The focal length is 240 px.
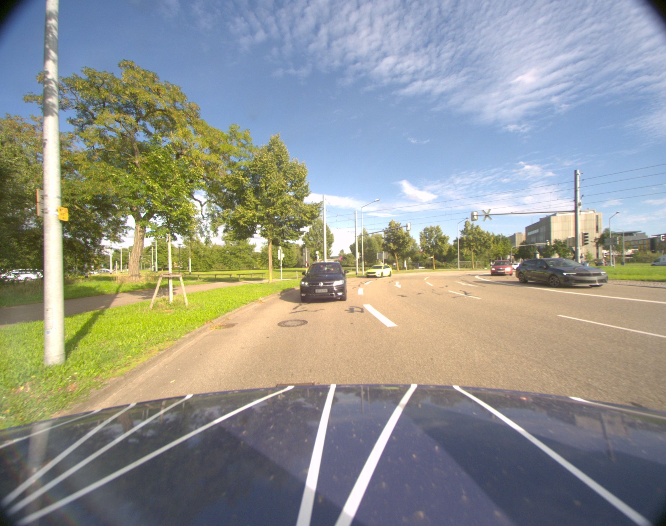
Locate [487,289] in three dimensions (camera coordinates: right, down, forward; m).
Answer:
(8.33, 1.42, 12.87)

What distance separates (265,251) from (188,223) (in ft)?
183

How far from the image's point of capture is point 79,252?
69.1 ft

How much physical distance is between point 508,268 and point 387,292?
51.5ft

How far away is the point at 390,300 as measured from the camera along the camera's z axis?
34.1ft

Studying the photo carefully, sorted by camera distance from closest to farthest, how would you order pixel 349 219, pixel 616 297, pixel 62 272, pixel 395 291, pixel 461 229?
pixel 616 297, pixel 395 291, pixel 62 272, pixel 349 219, pixel 461 229

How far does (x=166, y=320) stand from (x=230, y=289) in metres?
9.21

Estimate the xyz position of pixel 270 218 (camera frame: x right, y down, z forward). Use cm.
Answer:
(-437, -313, 1675)

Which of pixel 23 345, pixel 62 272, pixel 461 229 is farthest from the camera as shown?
pixel 461 229

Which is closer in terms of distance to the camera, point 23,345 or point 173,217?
point 23,345

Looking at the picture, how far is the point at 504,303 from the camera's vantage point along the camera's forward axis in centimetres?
870

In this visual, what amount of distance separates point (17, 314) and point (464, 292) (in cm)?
1777

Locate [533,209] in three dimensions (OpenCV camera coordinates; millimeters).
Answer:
(18127, -4859, 21611)

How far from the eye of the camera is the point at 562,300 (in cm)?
878

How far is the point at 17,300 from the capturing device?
34.1 ft

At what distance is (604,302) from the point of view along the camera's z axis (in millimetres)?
8142

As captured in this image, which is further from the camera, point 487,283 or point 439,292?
point 487,283

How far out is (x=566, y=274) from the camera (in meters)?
11.3

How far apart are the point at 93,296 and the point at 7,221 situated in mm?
4440

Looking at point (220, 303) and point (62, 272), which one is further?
point (62, 272)

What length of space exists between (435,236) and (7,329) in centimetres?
5094

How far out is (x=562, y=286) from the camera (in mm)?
12670

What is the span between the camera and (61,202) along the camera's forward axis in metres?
14.7
